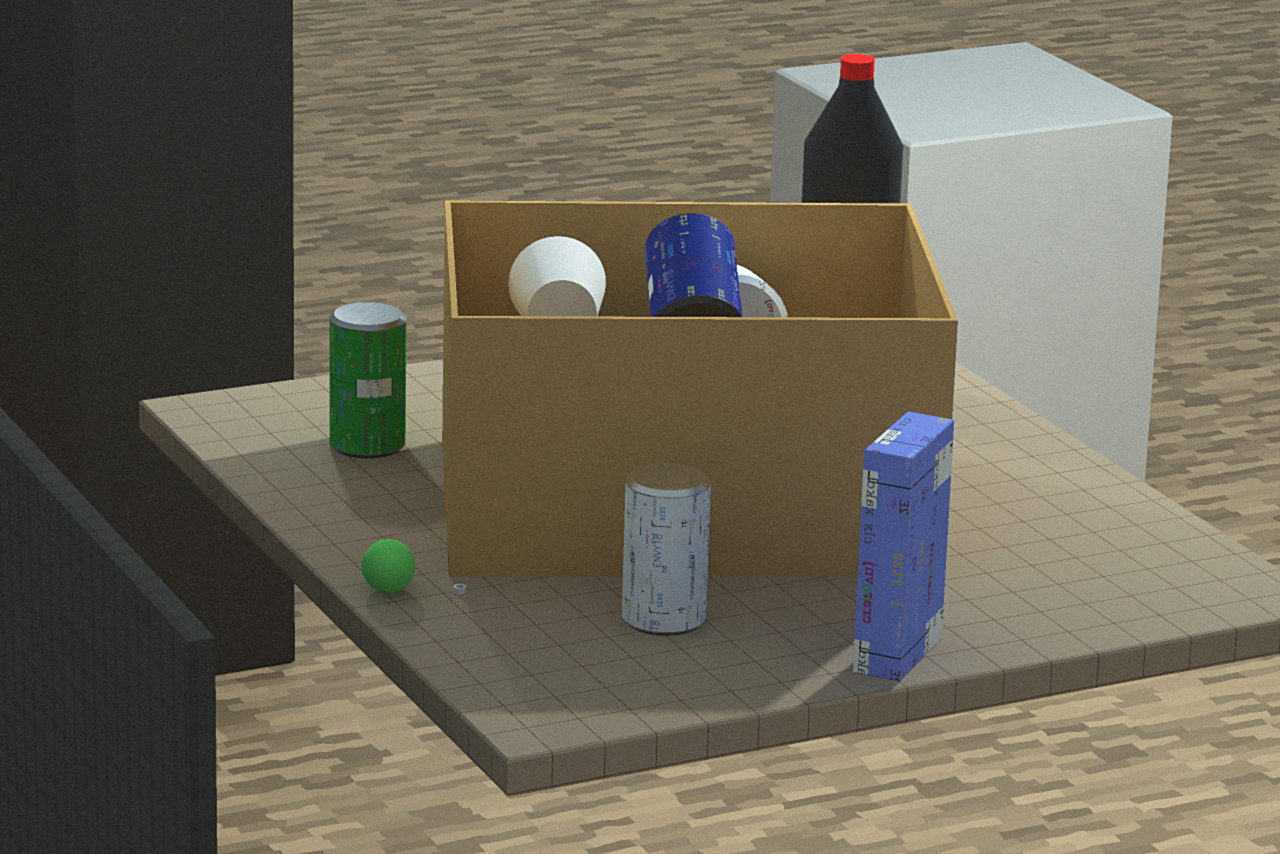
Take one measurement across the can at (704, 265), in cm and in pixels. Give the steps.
True size ≈ 7.3 cm
Edges: (646, 270), (736, 263)
Apparent size = √((736 − 646)² + (270 − 263)²) = 90 px
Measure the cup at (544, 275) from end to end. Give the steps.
True size ≈ 8.0 cm
Edges: (509, 275), (604, 277)
Apparent size = √((604 − 509)² + (277 − 275)²) = 95 px
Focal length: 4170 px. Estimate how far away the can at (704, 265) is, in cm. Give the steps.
Distance = focal length × true size ÷ apparent size = 4170 × 7.3 ÷ 90 = 338.2 cm
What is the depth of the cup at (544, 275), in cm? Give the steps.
Distance = focal length × true size ÷ apparent size = 4170 × 8.0 ÷ 95 = 351.2 cm
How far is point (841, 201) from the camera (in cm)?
366.5
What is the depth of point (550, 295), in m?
3.421
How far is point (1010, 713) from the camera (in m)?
4.960
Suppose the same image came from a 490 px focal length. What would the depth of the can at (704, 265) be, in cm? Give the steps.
Distance = focal length × true size ÷ apparent size = 490 × 7.3 ÷ 90 = 39.7 cm
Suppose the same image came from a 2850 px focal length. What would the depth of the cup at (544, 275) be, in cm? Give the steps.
Distance = focal length × true size ÷ apparent size = 2850 × 8.0 ÷ 95 = 240.0 cm
